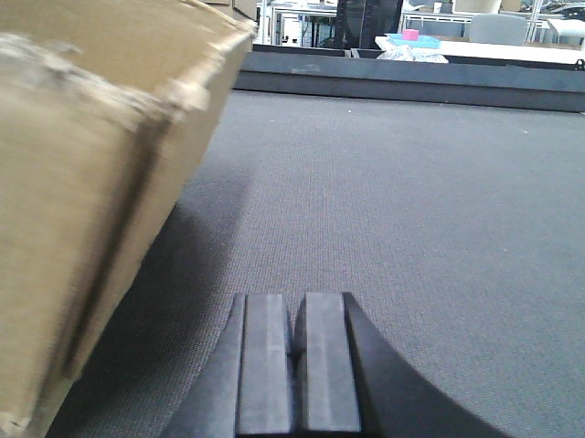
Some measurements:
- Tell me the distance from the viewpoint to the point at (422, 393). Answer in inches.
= 3.0
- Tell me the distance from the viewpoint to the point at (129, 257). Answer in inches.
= 7.9
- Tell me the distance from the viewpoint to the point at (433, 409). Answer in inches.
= 2.8
